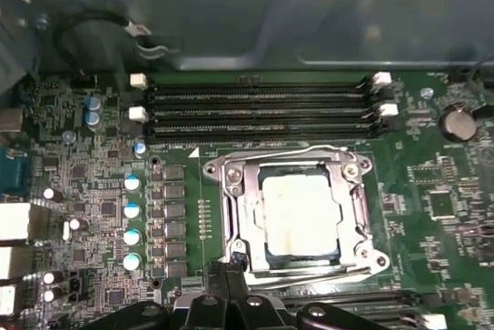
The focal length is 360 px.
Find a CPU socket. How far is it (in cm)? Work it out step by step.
Location: (296, 222)
Edge pixels: (223, 223), (366, 210)
Apparent size = √((366 − 223)² + (223 − 210)²) = 144 px
Physical size ≈ 8.4 cm
Depth = focal length × physical size ÷ apparent size = 360 × 8.4 ÷ 144 = 21.0 cm
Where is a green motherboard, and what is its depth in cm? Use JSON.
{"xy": [429, 188], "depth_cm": 22.0}
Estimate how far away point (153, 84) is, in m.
0.21
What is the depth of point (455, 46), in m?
0.22
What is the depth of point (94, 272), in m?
0.19
